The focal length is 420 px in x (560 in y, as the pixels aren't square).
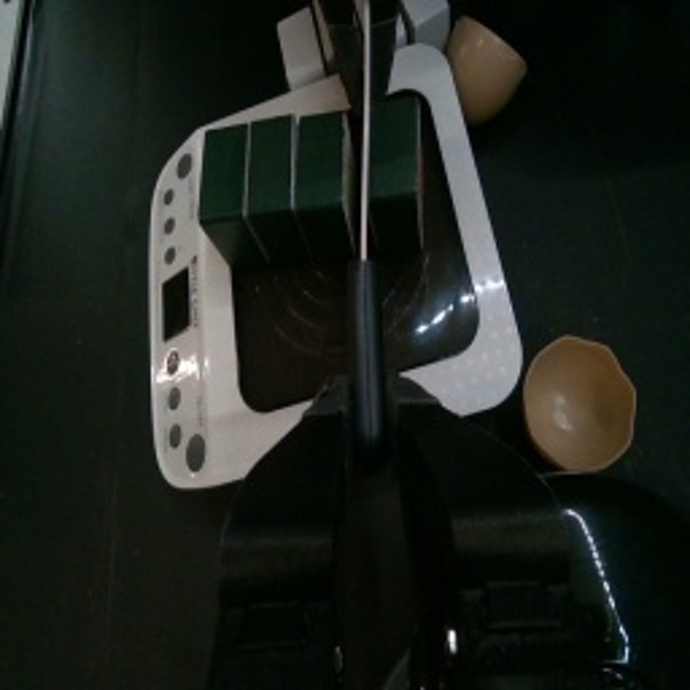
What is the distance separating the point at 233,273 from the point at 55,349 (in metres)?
0.154

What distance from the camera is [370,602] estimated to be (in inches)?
7.75

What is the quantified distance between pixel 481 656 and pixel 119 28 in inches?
18.30

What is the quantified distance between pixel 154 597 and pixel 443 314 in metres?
0.191

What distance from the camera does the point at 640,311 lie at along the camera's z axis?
20.1 centimetres

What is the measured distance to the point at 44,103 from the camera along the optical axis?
382mm

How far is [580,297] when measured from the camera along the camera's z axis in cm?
21.0

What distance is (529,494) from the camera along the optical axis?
0.250 feet

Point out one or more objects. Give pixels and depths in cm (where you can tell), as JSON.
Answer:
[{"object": "roll", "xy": [314, 168], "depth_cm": 20.2}, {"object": "board", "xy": [456, 324], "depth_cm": 21.1}, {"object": "dark blade", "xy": [359, 297]}]

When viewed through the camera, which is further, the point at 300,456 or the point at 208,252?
the point at 208,252

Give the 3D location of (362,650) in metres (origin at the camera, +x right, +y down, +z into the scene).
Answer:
(0.008, 0.104, 0.192)

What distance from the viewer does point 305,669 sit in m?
0.065

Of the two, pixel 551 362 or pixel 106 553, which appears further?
pixel 106 553

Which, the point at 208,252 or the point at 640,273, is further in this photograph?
the point at 208,252

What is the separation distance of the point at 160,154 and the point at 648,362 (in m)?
0.330

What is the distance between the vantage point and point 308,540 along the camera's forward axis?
0.072 m

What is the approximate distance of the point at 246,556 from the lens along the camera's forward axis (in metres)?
0.071

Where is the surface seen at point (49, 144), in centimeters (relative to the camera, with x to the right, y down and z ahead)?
(-25.7, -13.1, 36.4)
